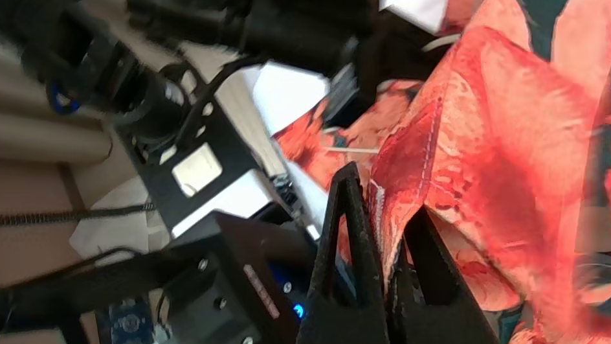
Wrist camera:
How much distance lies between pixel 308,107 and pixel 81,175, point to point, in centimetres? 152.2cm
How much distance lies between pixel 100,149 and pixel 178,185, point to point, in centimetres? 127.5cm
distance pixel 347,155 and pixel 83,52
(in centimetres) 29.8cm
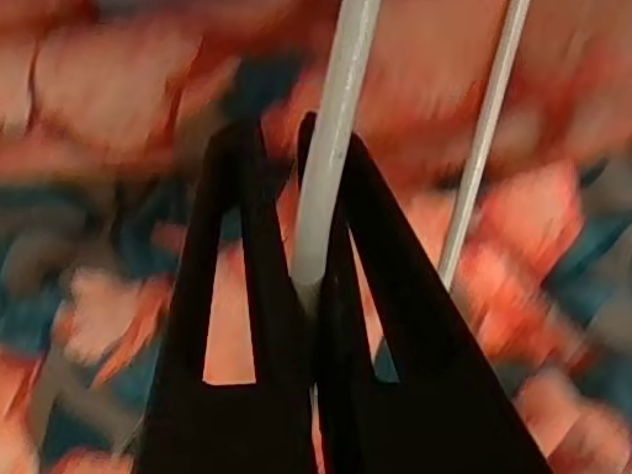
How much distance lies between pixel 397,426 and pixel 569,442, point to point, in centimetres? 22.7cm
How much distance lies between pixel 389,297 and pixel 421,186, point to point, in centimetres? 20.9cm
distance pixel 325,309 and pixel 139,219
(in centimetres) 18.4cm
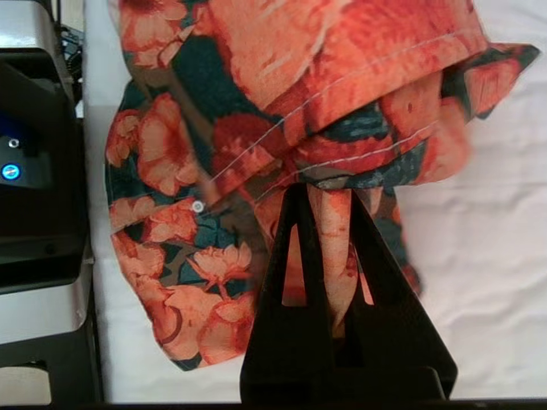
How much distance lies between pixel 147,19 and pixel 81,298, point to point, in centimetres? 31.3cm
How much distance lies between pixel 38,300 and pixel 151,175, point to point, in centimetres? 18.2cm
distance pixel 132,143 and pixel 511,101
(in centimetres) 41.8cm
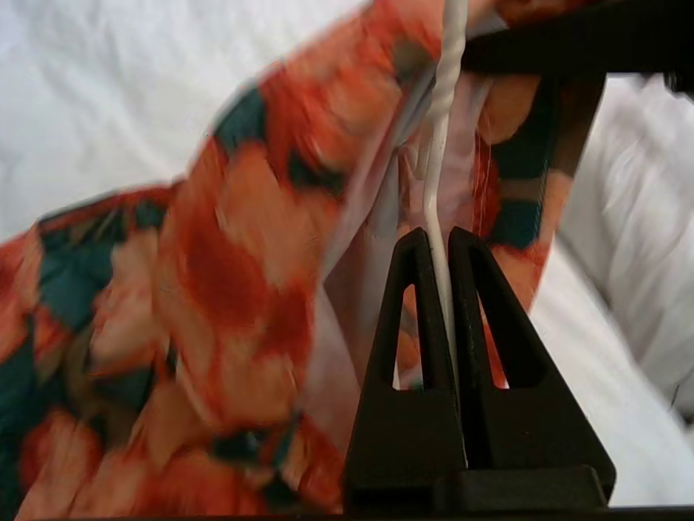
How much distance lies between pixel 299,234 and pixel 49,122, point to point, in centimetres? 36.2cm
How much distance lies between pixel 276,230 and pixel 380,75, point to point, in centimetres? 5.2cm
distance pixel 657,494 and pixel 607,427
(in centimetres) 8.7cm
